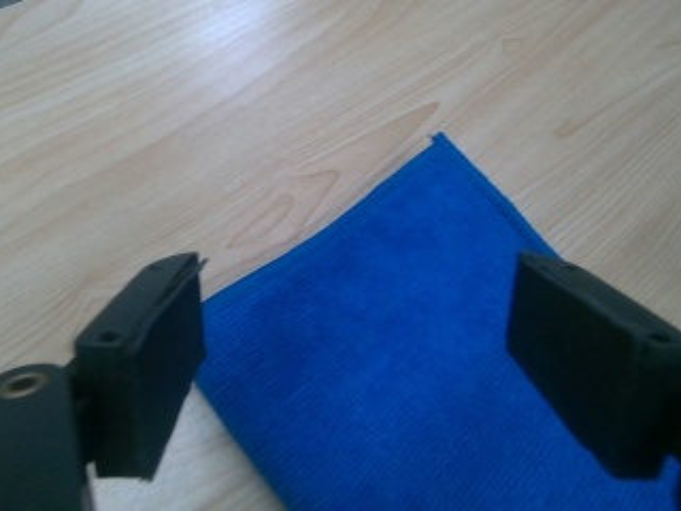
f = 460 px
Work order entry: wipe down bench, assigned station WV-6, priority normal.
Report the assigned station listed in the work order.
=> Station WV-6
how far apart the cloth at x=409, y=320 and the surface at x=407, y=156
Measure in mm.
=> About 84 mm.
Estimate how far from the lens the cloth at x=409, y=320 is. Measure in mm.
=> About 179 mm.
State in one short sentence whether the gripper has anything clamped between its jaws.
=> The gripper's jaws are apart with nothing clamped between them.
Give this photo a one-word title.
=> Cloth
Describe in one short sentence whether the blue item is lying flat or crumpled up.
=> It is lying flat on the wood-grain surface.
